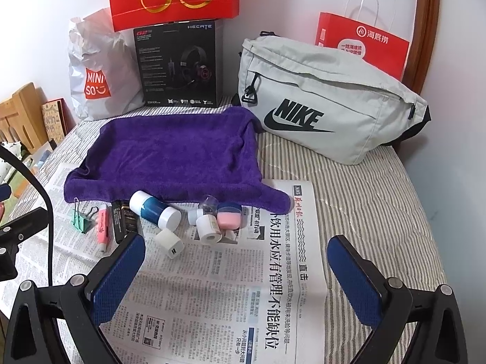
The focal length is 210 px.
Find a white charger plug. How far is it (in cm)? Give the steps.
Pixel: (169, 242)
Edges: (160, 231), (180, 254)
Apparent size = sqrt((180 - 160)^2 + (254 - 231)^2) = 30 px
Actual size: about 3.8 cm
Distance = focal length * actual size / apparent size = 210 * 3.8 / 30 = 26.6 cm
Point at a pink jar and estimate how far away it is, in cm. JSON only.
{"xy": [229, 217], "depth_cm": 29.2}
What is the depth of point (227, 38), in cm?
48.1
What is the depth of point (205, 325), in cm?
19.8
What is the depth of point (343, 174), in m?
0.377
